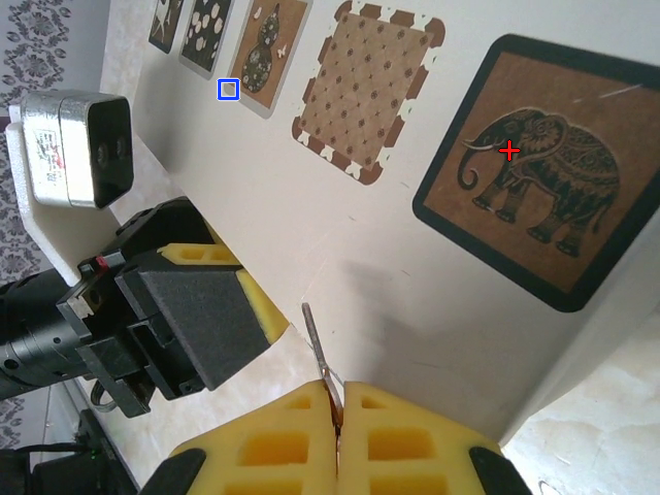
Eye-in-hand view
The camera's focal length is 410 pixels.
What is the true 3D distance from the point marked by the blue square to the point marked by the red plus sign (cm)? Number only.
11.2
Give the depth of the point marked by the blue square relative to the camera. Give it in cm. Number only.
15.1
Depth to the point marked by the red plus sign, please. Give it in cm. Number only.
7.4
